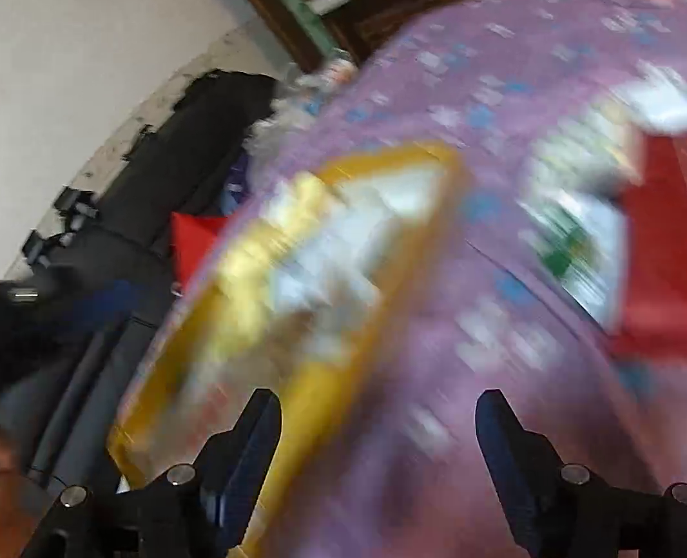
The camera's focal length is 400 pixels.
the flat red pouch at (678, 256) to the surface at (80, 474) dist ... 131.6 cm.
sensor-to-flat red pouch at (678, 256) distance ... 13.1 cm.
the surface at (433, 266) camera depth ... 23.5 cm.
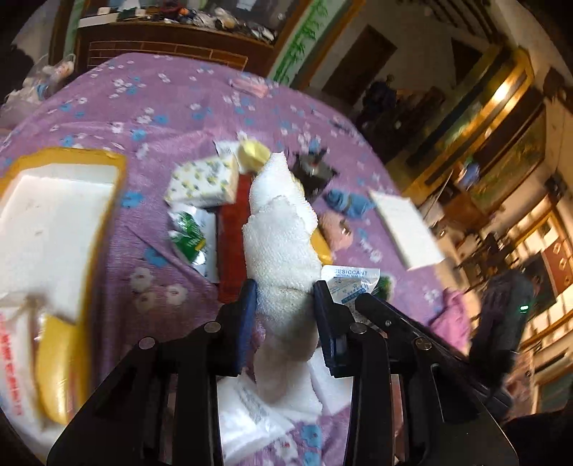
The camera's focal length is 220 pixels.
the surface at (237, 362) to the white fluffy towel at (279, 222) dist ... 7.9 cm.
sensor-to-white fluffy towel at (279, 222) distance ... 12.5 cm.
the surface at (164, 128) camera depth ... 26.6 cm.
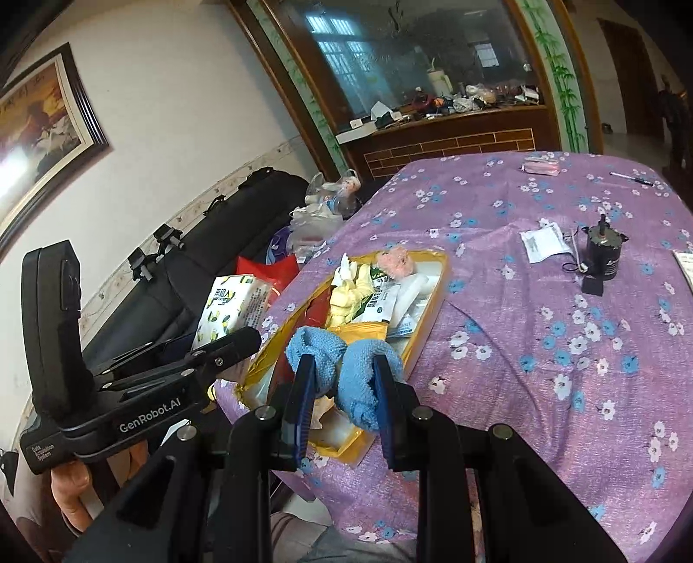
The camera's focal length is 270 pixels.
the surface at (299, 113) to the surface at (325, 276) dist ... 152.1 cm.
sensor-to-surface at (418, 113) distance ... 113.0 cm.
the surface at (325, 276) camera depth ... 50.0 cm.
